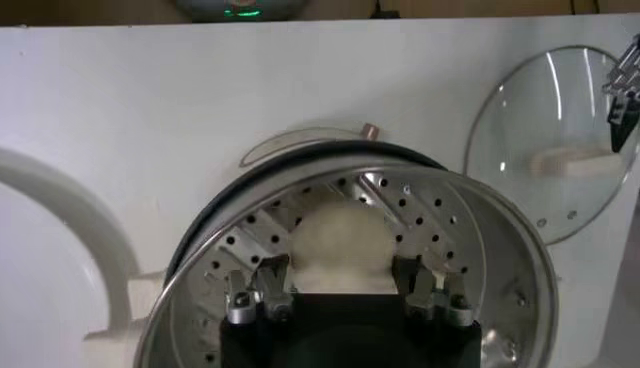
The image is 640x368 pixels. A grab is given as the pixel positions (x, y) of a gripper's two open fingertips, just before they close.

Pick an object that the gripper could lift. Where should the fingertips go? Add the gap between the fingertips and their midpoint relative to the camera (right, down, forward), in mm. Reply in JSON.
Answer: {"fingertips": [[568, 141], [570, 180]], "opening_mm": 55, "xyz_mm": [326, -35, 435]}

